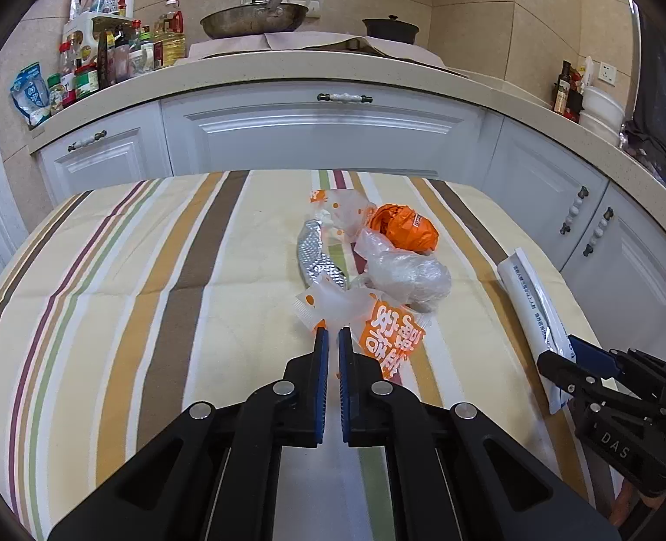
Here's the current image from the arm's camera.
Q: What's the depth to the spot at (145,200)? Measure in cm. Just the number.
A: 28.0
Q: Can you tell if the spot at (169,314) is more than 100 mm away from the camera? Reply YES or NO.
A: YES
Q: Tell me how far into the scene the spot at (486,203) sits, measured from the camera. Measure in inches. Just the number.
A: 13.0
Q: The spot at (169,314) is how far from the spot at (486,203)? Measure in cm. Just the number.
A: 39.7
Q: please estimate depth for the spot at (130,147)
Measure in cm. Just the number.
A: 40.8
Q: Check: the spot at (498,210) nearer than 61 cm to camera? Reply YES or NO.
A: YES
